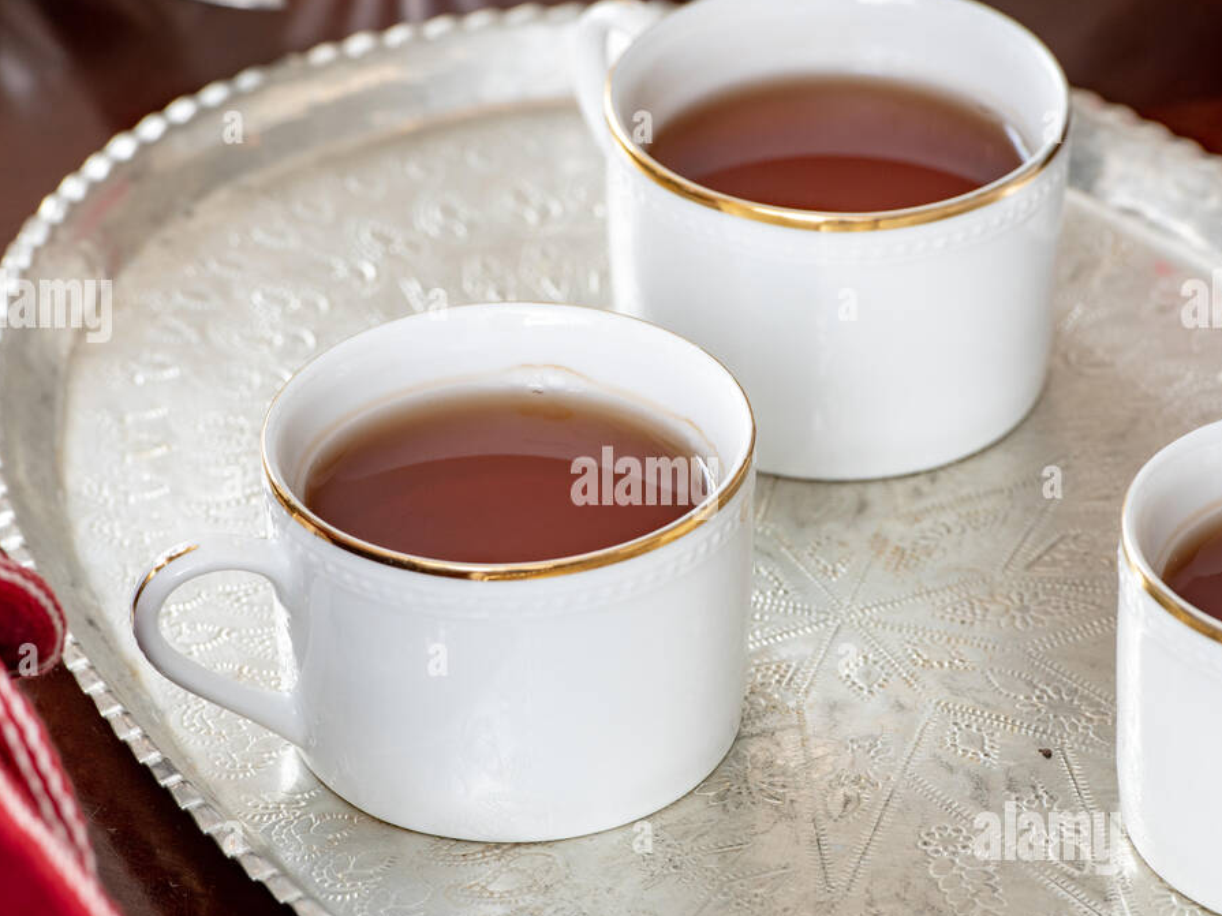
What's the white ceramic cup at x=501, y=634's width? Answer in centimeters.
About 9.1cm.

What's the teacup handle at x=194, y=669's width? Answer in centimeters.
About 2.7cm.

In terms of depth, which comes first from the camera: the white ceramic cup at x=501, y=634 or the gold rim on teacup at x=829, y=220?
The closer one is the white ceramic cup.

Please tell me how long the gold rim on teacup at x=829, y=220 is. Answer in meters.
0.077m.

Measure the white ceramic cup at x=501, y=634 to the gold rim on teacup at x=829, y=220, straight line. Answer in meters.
Straight line: 0.125m.

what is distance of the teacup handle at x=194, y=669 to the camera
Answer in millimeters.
The teacup handle at x=194, y=669 sits about 562mm away.

